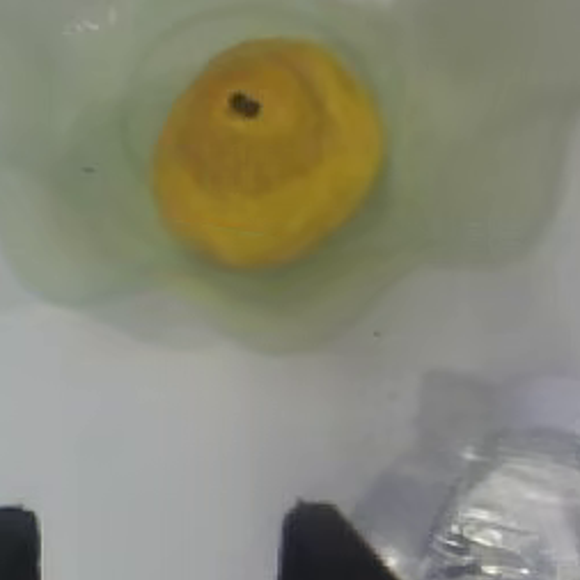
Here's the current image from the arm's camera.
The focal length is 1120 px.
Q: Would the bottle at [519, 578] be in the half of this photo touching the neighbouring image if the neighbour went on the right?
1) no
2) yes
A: 2
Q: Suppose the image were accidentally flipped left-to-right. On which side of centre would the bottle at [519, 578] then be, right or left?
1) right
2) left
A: 2
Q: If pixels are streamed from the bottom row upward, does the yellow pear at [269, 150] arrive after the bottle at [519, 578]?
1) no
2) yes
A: 2
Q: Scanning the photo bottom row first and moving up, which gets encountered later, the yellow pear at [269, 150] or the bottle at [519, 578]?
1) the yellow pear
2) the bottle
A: 1
